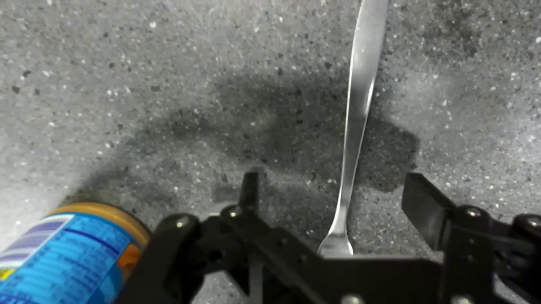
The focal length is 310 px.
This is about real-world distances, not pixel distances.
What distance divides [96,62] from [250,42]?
0.268ft

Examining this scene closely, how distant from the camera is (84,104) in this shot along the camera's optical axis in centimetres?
17.0

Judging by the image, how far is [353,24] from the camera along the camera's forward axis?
0.148 m

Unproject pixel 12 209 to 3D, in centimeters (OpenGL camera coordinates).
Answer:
(-16.7, -3.6, -19.9)

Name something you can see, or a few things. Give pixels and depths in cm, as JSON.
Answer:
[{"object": "table", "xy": [126, 76], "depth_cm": 16.3}, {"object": "fork", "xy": [360, 90], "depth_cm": 15.9}]

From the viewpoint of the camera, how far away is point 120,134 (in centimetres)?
17.6

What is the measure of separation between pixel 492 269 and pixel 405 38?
109 mm

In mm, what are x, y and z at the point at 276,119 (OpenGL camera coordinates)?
(2, 18, -168)

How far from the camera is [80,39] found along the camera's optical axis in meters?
0.157

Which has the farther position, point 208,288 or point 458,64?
point 208,288

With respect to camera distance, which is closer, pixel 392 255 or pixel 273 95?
pixel 273 95

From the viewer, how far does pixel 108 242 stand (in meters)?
0.170

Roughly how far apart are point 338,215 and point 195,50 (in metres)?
0.123

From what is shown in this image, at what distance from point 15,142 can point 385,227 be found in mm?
226

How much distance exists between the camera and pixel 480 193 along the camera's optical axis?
0.178m

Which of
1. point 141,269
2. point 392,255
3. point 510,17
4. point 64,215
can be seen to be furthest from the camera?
point 392,255

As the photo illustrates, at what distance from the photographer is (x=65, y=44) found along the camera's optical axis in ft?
0.521

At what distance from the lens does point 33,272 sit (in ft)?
0.458
